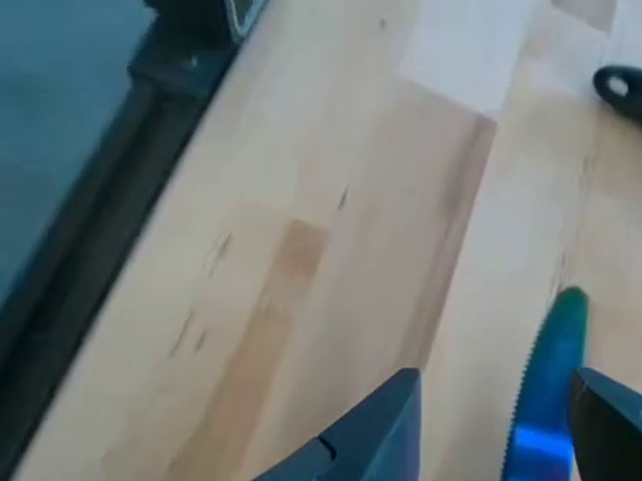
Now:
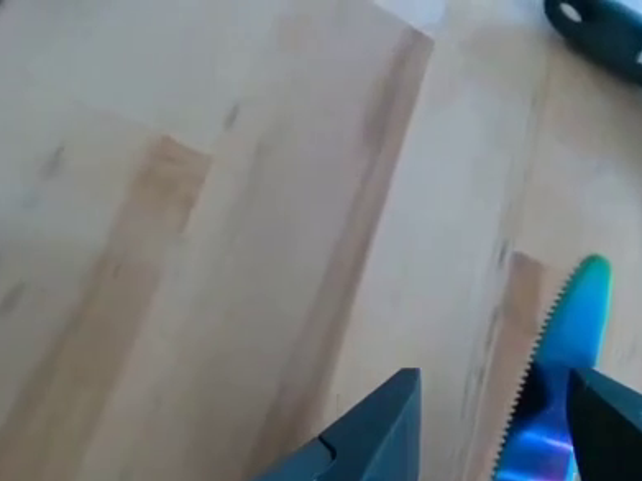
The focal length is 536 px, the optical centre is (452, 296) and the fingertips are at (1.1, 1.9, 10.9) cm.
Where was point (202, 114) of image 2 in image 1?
[321, 198]
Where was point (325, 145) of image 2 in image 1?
[411, 217]
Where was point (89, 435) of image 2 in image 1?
[245, 447]
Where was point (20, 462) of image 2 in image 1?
[198, 472]
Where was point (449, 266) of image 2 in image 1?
[511, 310]
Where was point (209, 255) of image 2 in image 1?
[326, 308]
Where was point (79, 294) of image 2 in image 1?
[238, 343]
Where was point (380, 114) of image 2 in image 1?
[453, 189]
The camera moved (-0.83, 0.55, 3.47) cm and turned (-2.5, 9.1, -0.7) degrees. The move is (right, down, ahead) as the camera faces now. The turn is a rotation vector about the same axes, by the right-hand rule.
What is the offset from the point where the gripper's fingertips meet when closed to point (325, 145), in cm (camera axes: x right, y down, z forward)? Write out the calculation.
Same point in image 1: (411, 217)
Lens distortion: small
With the camera's turn undone = (411, 217) rotated by (2.5, -9.1, 0.7) degrees = (324, 190)
Disparity in y = 190 − 145 = 45 px
Pixels from centre = 190 − 296 = -106 px
Depth = (focal length × move down − pixels from centre × move ahead) / disparity = (536 × 0.55 − (-106) × 3.47) / 45 = (294.8 − (-367.82)) / 45 = 662.62 / 45 = 14.7 cm
Right of the camera = (x − centre x) × depth / focal length = (325 − 452) × 14.7 / 536 = -3.5 cm
Down from the camera = (y − centre y) × depth / focal length = (145 − 296) × 14.7 / 536 = -4.1 cm
Offset = (right, down, depth) − fingertips = (-3.5, -4.1, 14.7) − (1.1, 1.9, 10.9) = (-4.6, -6.0, 3.8) cm
Is that point where the fingertips would close? no
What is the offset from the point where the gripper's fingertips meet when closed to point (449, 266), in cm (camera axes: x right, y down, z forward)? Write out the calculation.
Same point in image 1: (511, 310)
Lens distortion: small
With the camera's turn undone = (511, 310) rotated by (2.5, -9.1, 0.7) degrees = (426, 287)
Disparity in x = 426 − 449 = -23 px
Pixels from centre = 426 − 452 = -26 px
Depth = (focal length × move right − pixels from centre × move ahead) / disparity = (536 × (-0.83) − (-26) × 3.47) / (-23) = (-444.88 − (-90.22)) / (-23) = -354.66 / (-23) = 15.4 cm
Right of the camera = (x − centre x) × depth / focal length = (449 − 452) × 15.4 / 536 = -0.1 cm
Down from the camera = (y − centre y) × depth / focal length = (266 − 296) × 15.4 / 536 = -0.9 cm
Offset = (right, down, depth) − fingertips = (-0.1, -0.9, 15.4) − (1.1, 1.9, 10.9) = (-1.2, -2.8, 4.5) cm
Is that point where the fingertips would close? no
